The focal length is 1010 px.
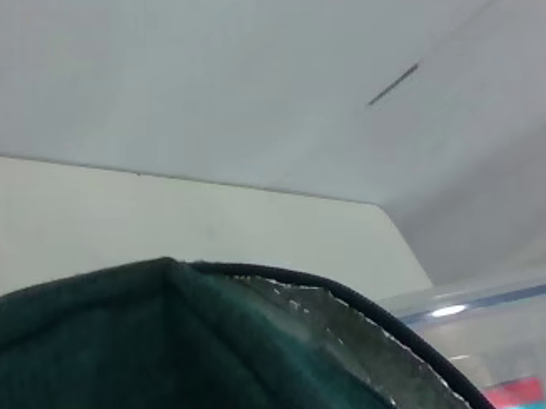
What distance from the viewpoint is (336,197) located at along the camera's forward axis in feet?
2.888

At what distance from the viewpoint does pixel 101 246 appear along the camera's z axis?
0.576 metres

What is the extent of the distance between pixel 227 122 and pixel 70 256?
0.500 ft

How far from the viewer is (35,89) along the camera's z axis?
50.9 centimetres

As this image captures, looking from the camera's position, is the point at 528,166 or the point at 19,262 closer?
the point at 19,262

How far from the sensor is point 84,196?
0.592 metres

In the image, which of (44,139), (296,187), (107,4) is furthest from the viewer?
(296,187)

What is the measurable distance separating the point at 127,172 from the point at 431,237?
560mm

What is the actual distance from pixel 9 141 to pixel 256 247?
23.3 centimetres

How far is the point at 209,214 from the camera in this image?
2.283ft

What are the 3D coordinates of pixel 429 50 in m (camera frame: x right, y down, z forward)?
(0.102, -0.101, 0.698)

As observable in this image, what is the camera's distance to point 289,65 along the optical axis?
24.45 inches

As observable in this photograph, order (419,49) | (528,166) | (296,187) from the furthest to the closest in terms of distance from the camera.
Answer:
(528,166), (296,187), (419,49)

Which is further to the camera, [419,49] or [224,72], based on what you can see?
[419,49]

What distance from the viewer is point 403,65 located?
70.0cm

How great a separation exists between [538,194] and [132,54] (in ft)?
2.481

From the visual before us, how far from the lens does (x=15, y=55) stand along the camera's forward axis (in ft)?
1.559

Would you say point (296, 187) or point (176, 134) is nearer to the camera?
point (176, 134)

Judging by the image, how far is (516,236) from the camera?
4.301 ft

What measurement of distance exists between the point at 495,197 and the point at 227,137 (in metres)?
0.512

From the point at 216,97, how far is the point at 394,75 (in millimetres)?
152

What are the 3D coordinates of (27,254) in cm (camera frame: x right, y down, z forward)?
(-12.7, 2.6, 51.9)

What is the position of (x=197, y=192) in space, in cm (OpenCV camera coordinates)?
(-5.2, -0.8, 70.1)
